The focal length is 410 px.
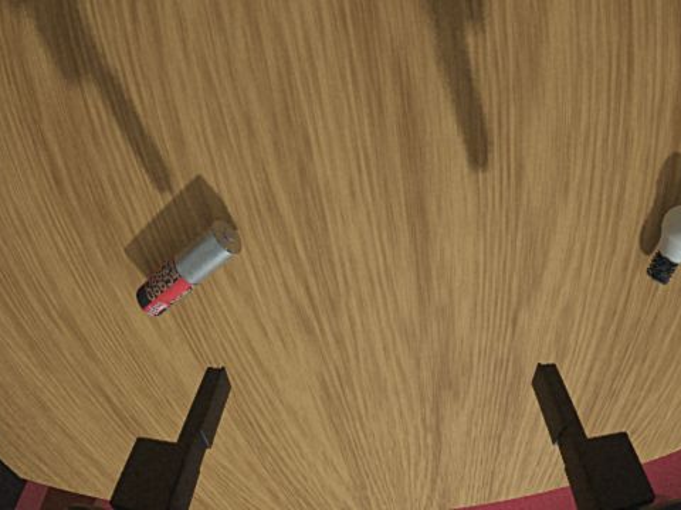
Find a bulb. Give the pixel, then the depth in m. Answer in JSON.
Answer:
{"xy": [676, 241], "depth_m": 0.120}

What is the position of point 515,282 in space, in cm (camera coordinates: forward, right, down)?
(15.1, 6.9, 1.1)

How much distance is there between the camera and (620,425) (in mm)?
208

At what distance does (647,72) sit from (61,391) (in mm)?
340

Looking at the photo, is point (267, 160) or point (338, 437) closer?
point (267, 160)

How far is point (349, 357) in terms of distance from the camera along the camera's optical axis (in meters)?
0.176

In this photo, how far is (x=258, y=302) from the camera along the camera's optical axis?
162mm

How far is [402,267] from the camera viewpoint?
15.0cm

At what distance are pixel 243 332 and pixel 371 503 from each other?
0.596 feet

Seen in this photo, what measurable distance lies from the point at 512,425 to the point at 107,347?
222 mm

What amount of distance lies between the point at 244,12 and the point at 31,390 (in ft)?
0.890

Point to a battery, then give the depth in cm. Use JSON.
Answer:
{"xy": [189, 267], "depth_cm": 13.7}

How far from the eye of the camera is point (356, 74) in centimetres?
11.5

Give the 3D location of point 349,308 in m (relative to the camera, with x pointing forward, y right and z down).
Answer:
(0.161, 0.004, 0.021)

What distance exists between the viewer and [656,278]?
132 millimetres

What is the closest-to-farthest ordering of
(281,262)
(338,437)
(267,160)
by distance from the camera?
(267,160)
(281,262)
(338,437)

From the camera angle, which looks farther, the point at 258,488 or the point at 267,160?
the point at 258,488

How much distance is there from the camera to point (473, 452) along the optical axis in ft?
0.716

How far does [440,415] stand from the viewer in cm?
19.8
